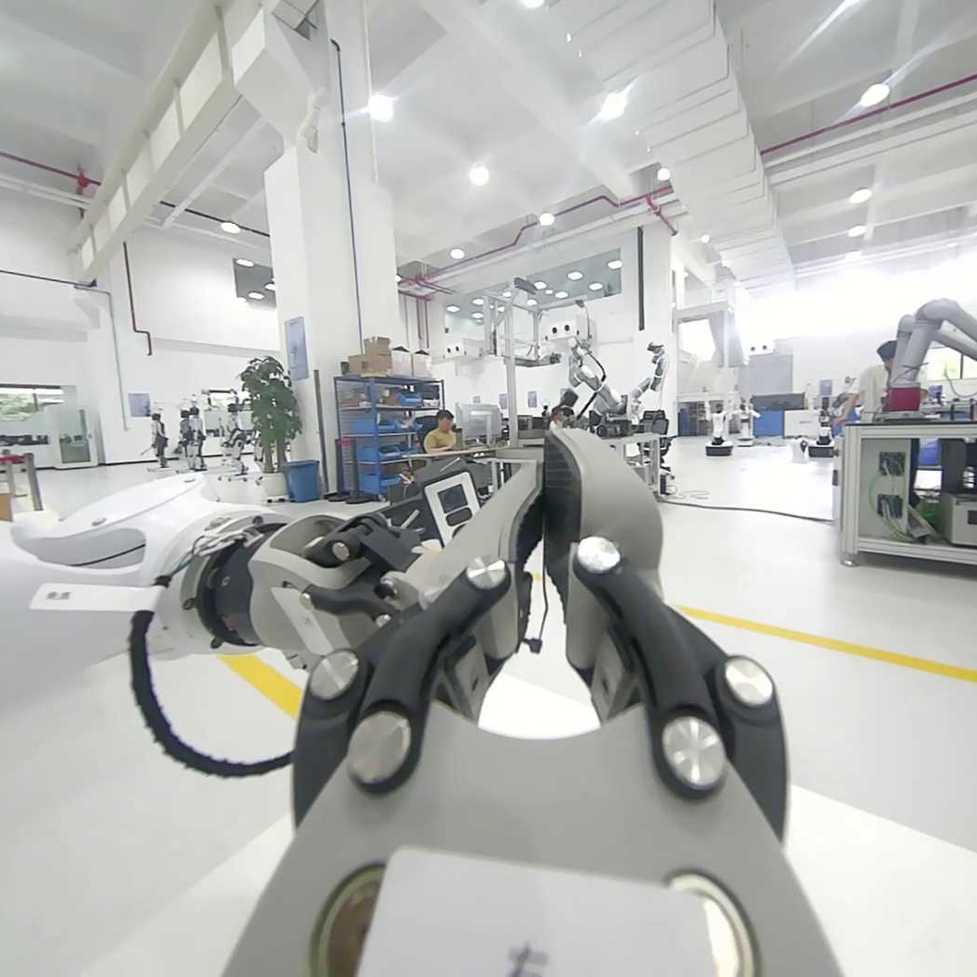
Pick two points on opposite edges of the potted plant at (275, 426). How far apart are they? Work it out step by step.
Actual size ≈ 54.2 cm
Endpoints: (254, 430), (300, 422)
Size in pixels = √((300 − 254)² + (430 − 422)²) = 47 px
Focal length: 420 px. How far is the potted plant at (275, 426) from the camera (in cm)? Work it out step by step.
Distance = focal length × actual size / size in pixels = 420 × 54.2 / 47 = 484.3 cm
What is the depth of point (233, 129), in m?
5.182
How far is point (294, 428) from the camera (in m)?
5.171
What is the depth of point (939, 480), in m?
2.886
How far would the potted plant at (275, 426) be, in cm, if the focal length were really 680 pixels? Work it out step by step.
Distance = focal length × actual size / size in pixels = 680 × 54.2 / 47 = 784.2 cm
